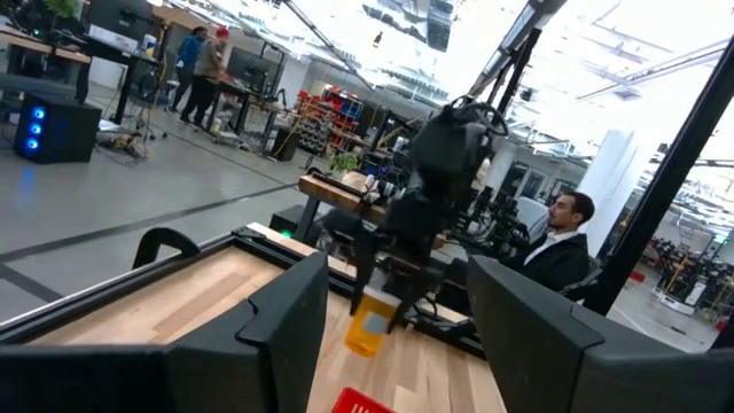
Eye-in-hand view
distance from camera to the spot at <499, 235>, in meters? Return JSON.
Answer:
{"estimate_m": 1.69}
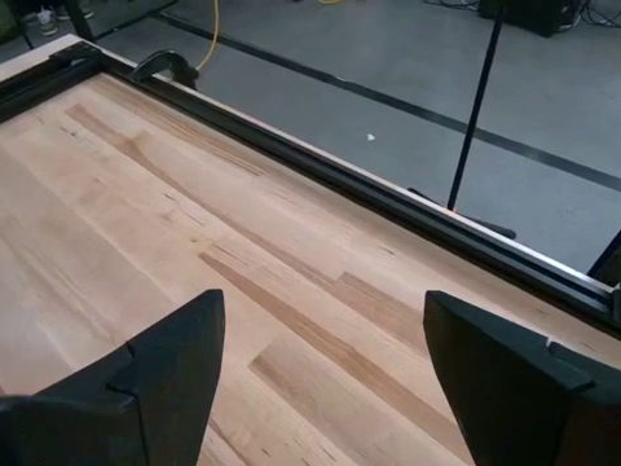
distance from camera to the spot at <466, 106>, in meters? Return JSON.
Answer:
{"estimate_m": 2.09}
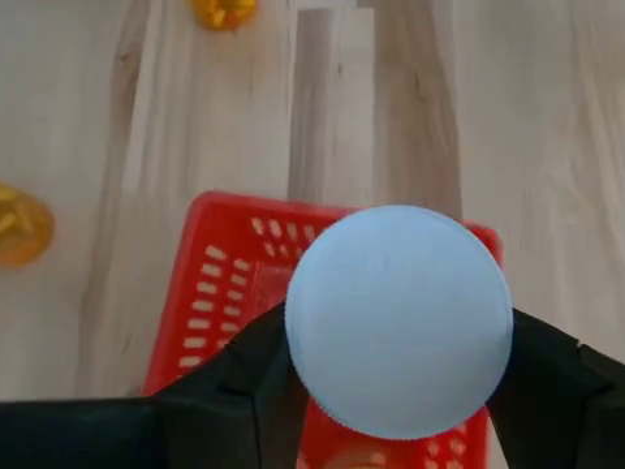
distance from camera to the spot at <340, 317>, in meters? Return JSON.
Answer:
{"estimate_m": 0.08}
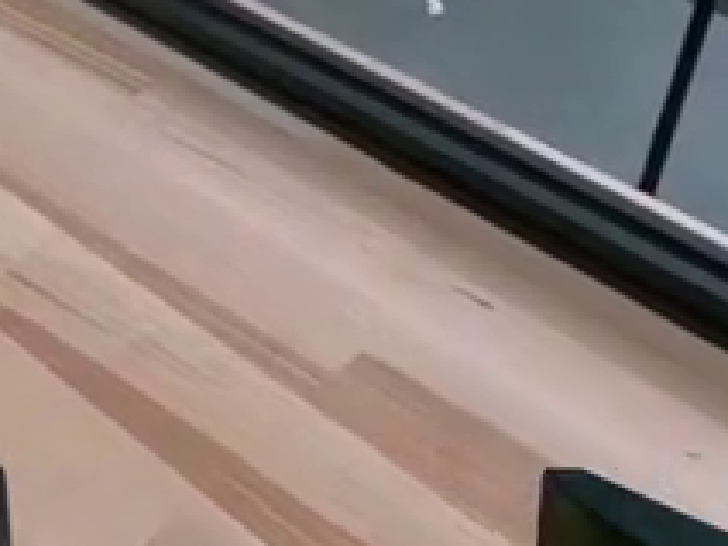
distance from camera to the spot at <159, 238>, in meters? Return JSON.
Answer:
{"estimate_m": 0.39}
